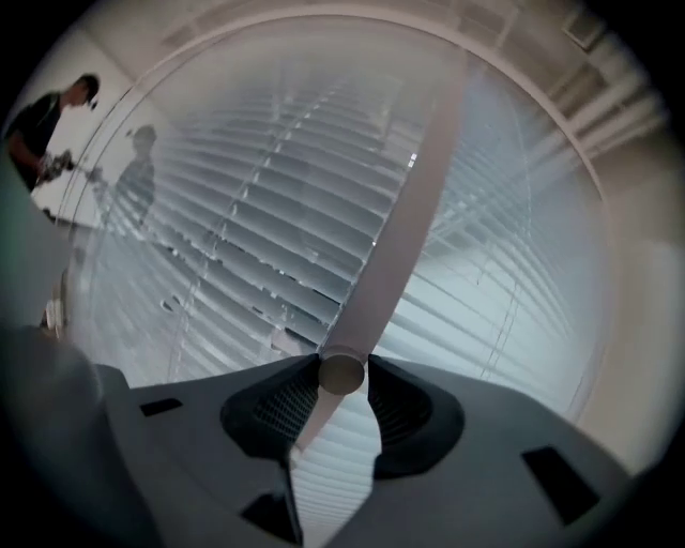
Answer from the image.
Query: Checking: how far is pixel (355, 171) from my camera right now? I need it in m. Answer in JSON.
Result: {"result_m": 0.150}
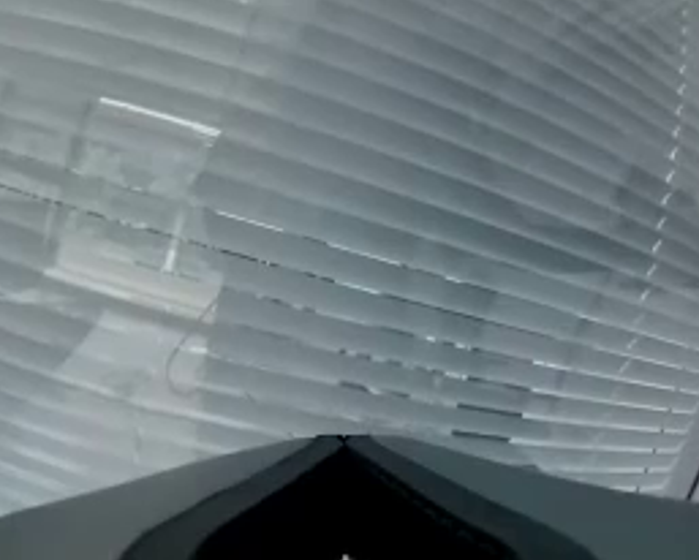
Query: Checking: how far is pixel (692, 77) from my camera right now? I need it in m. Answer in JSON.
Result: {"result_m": 0.307}
